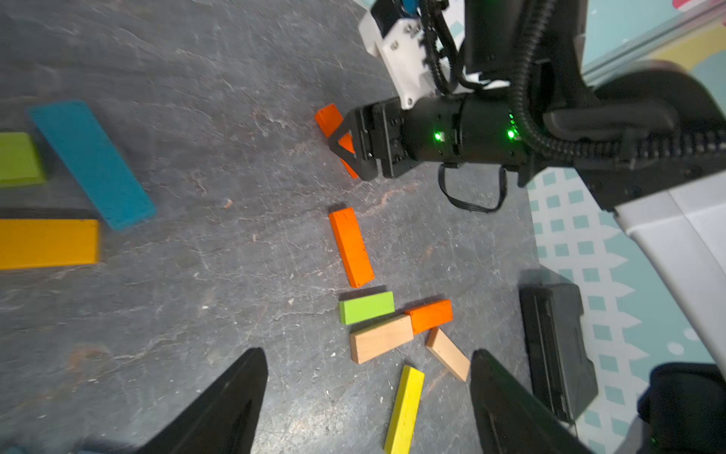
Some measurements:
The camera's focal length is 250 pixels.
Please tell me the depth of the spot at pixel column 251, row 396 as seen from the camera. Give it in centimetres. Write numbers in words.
Nine centimetres.

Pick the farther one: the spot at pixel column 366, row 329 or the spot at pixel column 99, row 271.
The spot at pixel column 366, row 329.

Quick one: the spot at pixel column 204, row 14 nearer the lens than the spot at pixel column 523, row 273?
Yes.

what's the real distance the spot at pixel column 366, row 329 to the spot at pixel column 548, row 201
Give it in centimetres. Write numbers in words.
Sixty-six centimetres.

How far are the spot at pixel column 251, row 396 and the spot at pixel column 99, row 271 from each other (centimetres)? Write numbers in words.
Eighteen centimetres.

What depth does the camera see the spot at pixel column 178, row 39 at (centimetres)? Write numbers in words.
Twenty-four centimetres.

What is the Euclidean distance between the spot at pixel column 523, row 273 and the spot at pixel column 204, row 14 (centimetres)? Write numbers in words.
Seventy centimetres.

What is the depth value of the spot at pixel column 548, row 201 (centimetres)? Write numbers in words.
Sixty-nine centimetres.

